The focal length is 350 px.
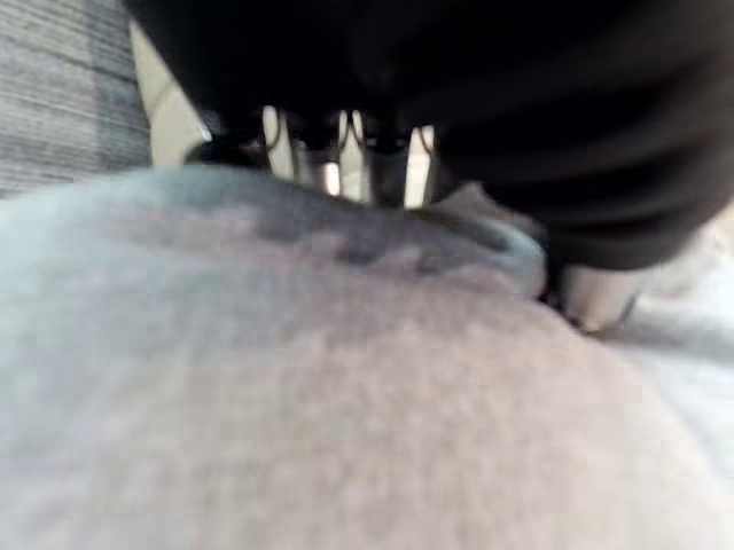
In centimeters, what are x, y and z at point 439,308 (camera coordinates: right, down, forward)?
(1.4, 0.5, 7.4)

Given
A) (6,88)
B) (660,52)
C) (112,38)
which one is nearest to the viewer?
(660,52)

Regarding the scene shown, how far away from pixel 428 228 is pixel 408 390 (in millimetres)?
31

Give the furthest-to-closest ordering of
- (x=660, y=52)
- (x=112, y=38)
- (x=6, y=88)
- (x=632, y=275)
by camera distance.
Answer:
(x=112, y=38) → (x=6, y=88) → (x=632, y=275) → (x=660, y=52)

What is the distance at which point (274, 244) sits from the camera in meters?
0.07

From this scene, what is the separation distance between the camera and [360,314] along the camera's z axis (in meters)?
0.07

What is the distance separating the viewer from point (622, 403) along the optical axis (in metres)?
0.06

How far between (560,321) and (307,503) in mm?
57

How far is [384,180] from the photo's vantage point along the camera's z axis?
0.12 meters

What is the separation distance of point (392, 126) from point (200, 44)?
3.4 centimetres

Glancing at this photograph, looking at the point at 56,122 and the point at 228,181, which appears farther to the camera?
the point at 56,122

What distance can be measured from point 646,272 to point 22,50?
0.57m

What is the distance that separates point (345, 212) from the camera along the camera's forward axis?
0.247 ft

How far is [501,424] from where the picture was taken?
0.06 m

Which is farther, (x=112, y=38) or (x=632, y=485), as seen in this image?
(x=112, y=38)

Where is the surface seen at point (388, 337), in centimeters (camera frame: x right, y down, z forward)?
(0.3, 1.0, 6.9)

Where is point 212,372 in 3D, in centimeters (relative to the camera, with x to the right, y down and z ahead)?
(-2.1, 1.1, 4.4)

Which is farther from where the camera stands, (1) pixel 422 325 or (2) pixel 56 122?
(2) pixel 56 122

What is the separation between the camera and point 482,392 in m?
0.07

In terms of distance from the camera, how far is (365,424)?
5.0cm

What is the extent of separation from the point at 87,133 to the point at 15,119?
61 millimetres

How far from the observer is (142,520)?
0.111 feet
